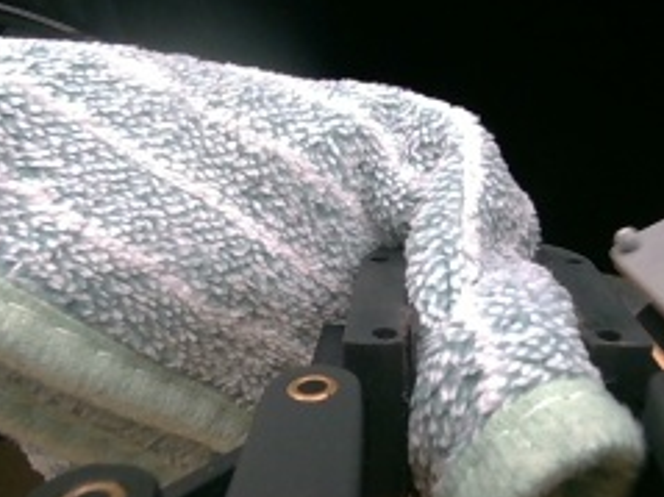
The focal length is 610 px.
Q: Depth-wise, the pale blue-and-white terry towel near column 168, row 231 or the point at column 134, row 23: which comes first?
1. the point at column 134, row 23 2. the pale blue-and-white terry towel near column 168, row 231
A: 2
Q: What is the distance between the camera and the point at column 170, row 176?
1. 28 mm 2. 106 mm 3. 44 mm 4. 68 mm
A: 2
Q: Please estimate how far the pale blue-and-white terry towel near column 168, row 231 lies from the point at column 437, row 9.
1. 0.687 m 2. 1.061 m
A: 2
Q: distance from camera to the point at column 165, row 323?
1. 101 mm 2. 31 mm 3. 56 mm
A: 1
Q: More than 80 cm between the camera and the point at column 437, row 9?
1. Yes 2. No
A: 1
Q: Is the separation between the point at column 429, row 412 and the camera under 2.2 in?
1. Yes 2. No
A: 2
